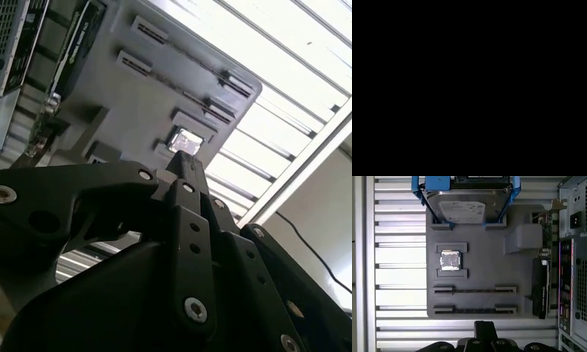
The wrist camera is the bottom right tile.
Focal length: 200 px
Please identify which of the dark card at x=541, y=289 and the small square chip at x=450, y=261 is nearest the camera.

The dark card

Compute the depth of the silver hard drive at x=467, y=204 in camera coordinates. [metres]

~0.255 metres

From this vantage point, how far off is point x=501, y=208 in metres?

~0.272 metres

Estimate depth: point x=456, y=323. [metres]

~0.371 metres

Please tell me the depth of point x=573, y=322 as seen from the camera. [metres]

~0.310 metres

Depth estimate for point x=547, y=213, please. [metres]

~0.282 metres

